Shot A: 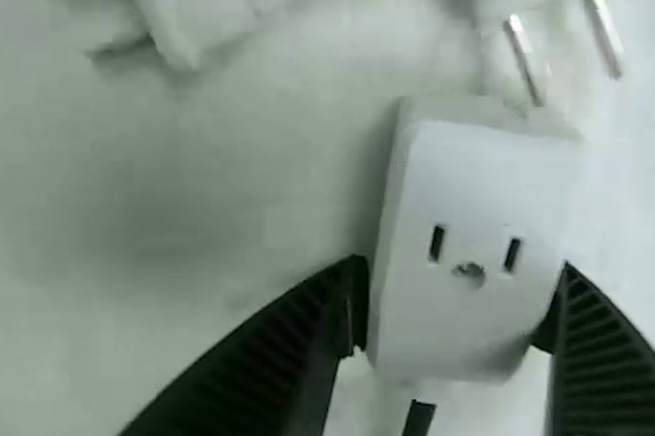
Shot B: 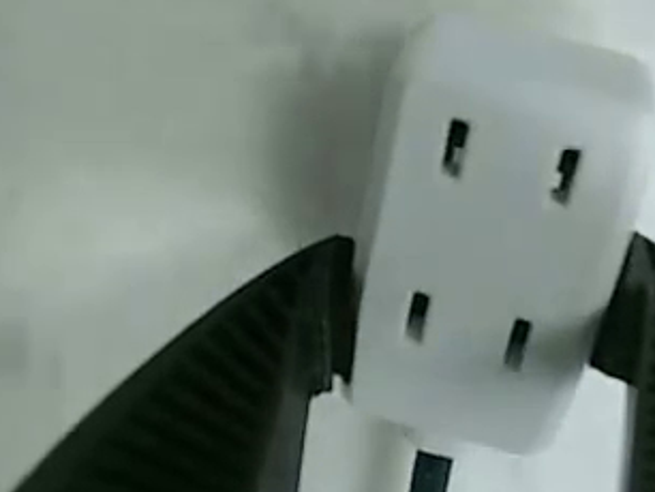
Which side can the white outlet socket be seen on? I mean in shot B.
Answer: right
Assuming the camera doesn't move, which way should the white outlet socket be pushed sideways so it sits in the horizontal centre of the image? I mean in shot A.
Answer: left
